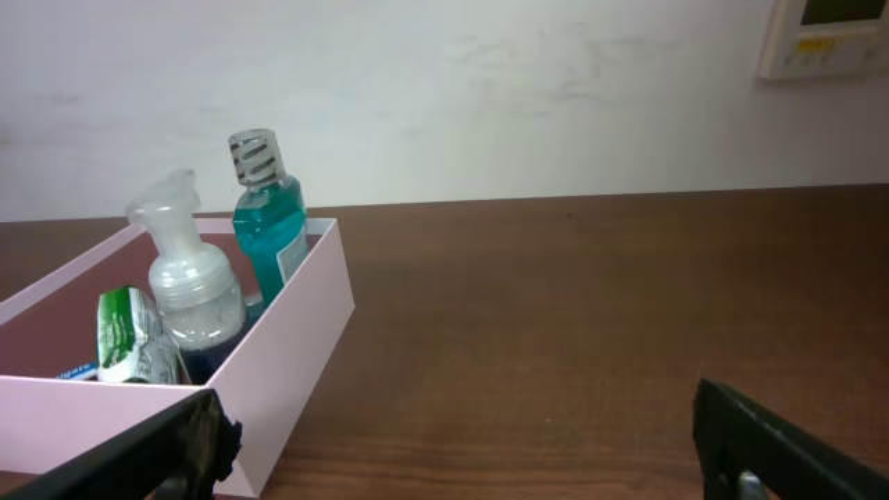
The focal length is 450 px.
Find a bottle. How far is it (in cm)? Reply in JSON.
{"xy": [270, 210], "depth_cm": 31.2}
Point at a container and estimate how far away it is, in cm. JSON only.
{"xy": [63, 415], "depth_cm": 23.9}
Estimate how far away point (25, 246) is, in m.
0.606
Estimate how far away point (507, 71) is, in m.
0.544
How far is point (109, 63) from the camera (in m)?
0.574
